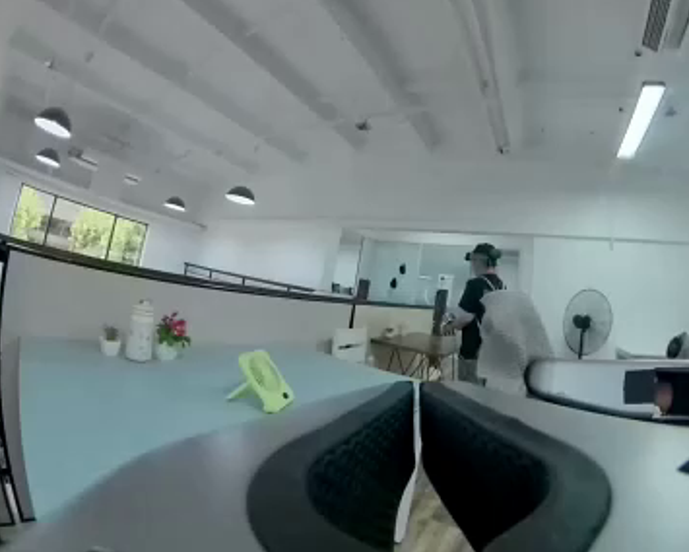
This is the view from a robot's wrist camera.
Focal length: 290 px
Of the spot at pixel [233, 411] and the spot at pixel [426, 164], the more remote from the camera is the spot at pixel [426, 164].
Looking through the camera, the spot at pixel [623, 109] is about 6.4 feet away.
The camera is separated from the spot at pixel [439, 123] by 12.1 feet.
In camera coordinates, the spot at pixel [177, 189] has a depth of 19.0 feet.
